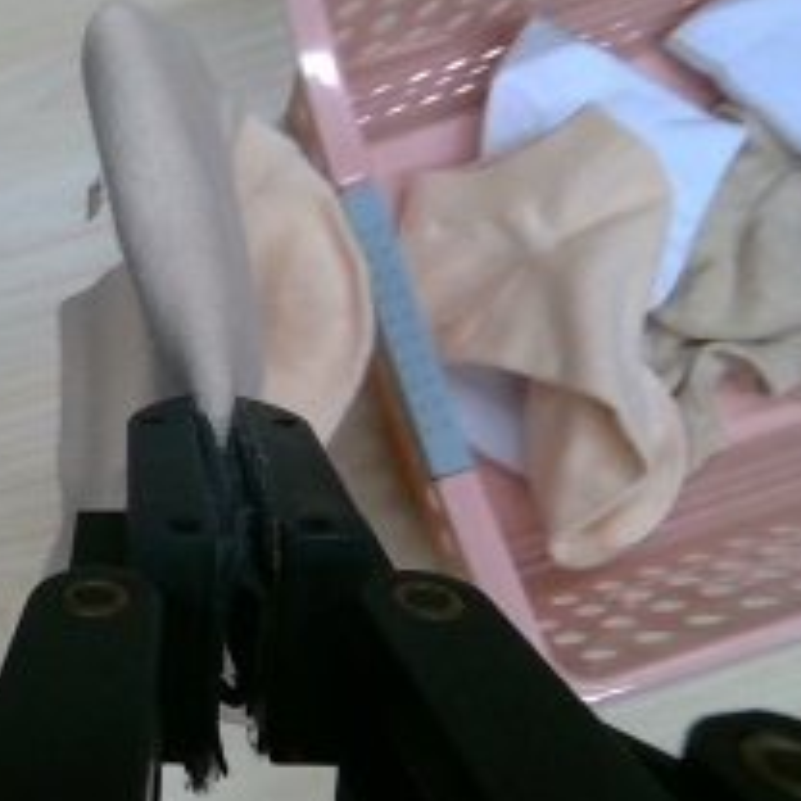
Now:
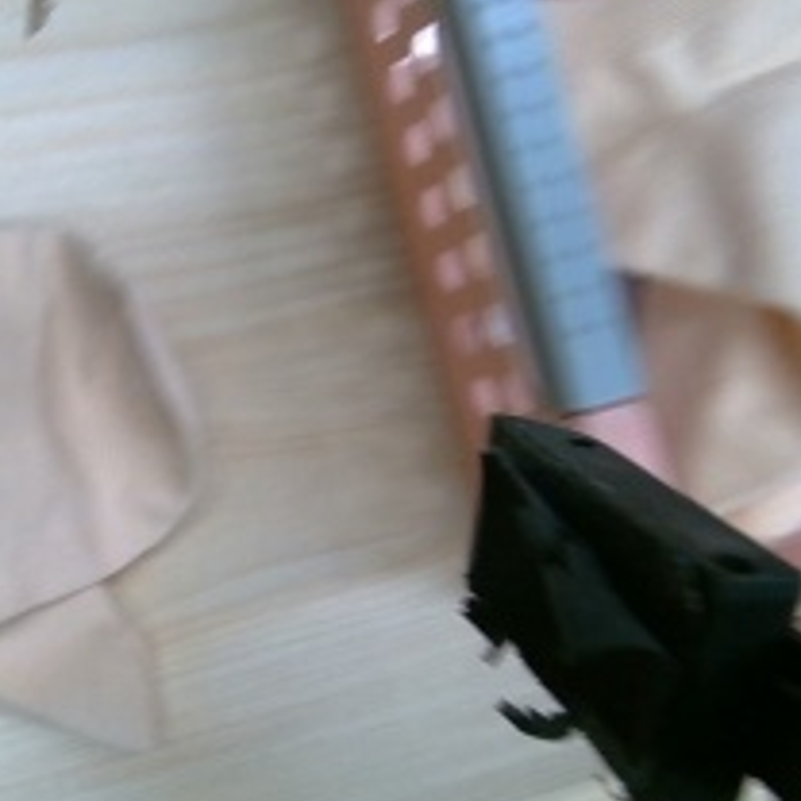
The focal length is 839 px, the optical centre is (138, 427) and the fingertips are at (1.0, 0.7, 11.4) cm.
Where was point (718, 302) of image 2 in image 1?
[561, 389]
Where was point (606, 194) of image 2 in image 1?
[489, 313]
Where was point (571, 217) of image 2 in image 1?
[406, 341]
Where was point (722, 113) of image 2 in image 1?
[562, 256]
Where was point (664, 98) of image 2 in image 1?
[526, 244]
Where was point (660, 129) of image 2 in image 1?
[523, 266]
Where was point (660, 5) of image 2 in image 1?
[521, 179]
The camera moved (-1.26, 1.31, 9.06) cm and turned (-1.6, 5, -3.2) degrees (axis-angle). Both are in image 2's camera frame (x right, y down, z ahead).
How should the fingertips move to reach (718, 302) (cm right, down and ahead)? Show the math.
Same point in image 1: (561, 389)
Lens distortion: small
With the camera's turn undone = (561, 389) rotated by (1.6, -5, 3.2) degrees = (475, 388)
Shift in x = 475 - 718 = -243 px
Pixels from centre = 475 - 138 = 337 px
Depth = (focal length * move right - pixels from centre * move ahead) / shift = (839 * (-1.26) - 337 * 9.06) / (-243) = (-1057.14 - 3053.22) / (-243) = -4110.36 / (-243) = 16.9 cm
Right of the camera = (x - centre x) * depth / focal length = (718 - 138) * 16.9 / 839 = 11.7 cm
Down from the camera = (y - centre y) * depth / focal length = (302 - 427) * 16.9 / 839 = -2.5 cm
From the fingertips = (right, down, depth) - fingertips = (11.7, -2.5, 16.9) - (1.0, 0.7, 11.4) = (10.7, -3.2, 5.5) cm
Between the fingers? no
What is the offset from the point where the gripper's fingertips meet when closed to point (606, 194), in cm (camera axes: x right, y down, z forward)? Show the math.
Same point in image 1: (489, 313)
Lens distortion: small
With the camera's turn undone = (489, 313) rotated by (1.6, -5, 3.2) degrees = (413, 310)
Shift in x = 413 - 606 = -193 px
Pixels from centre = 413 - 138 = 275 px
Depth = (focal length * move right - pixels from centre * move ahead) / shift = (839 * (-1.26) - 275 * 9.06) / (-193) = (-1057.14 - 2491.5) / (-193) = -3548.64 / (-193) = 18.4 cm
Right of the camera ≈ 10.4 cm
Down from the camera ≈ -5.2 cm
From the fingertips = (right, down, depth) - fingertips = (10.4, -5.2, 18.4) - (1.0, 0.7, 11.4) = (9.4, -5.9, 7.0) cm
Between the fingers? no
